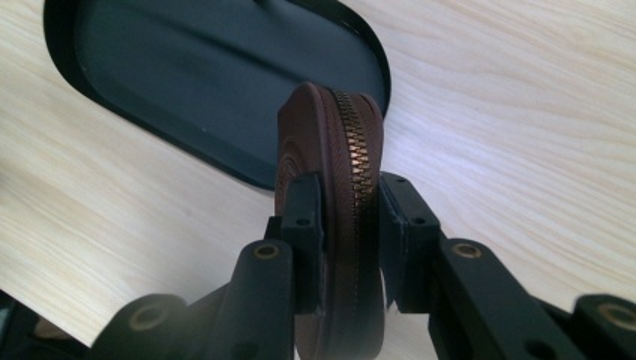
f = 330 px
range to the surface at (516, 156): 25.2 centimetres
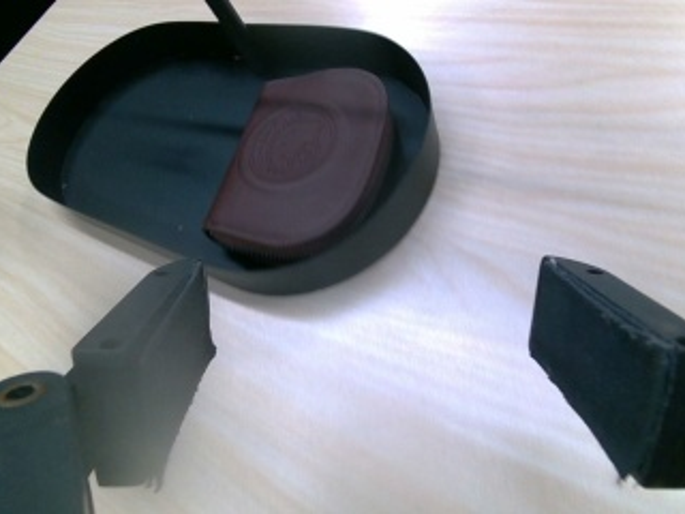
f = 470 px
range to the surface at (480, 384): 18.2 centimetres
